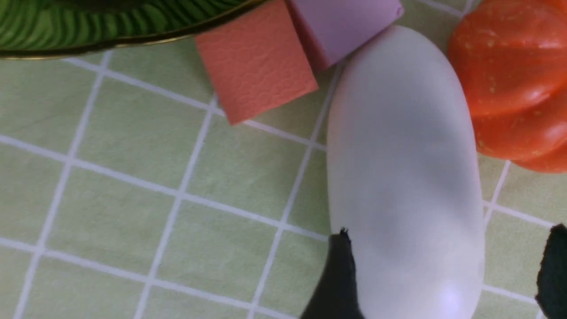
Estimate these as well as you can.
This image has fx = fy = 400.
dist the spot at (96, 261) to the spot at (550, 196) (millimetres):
218
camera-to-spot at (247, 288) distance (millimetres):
184
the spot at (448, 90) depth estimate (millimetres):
142
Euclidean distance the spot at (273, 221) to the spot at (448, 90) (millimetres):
92
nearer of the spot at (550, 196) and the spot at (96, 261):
spot at (96, 261)
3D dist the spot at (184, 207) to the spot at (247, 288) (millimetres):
47
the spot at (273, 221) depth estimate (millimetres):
184
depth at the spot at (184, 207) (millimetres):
178
